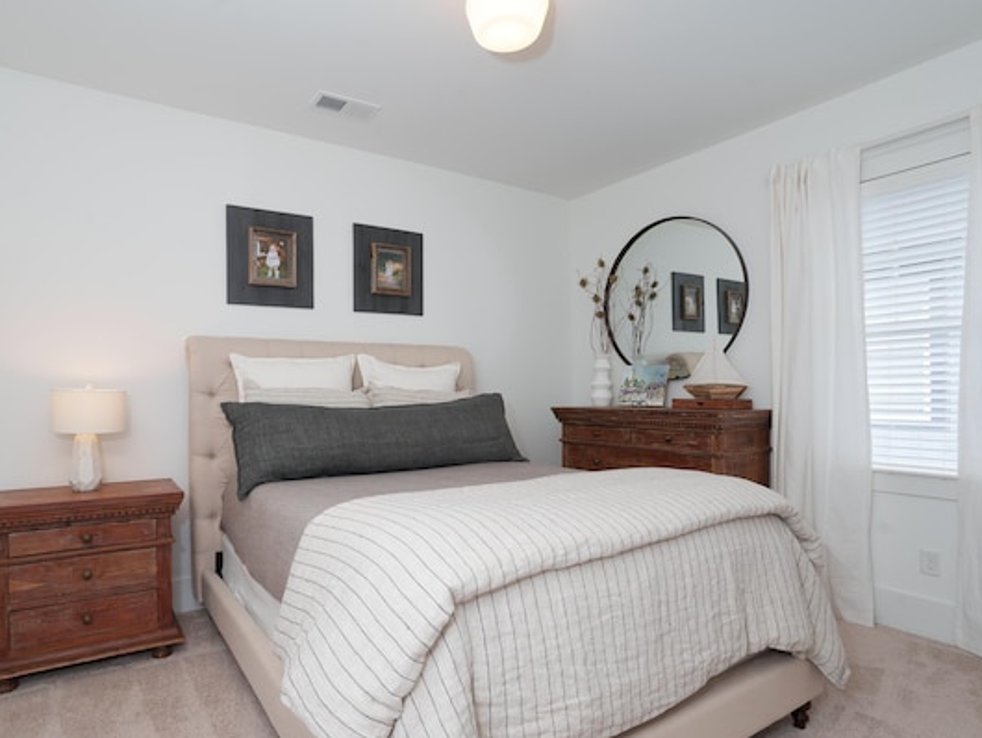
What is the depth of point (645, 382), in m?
3.541
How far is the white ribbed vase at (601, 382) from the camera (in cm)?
372.3
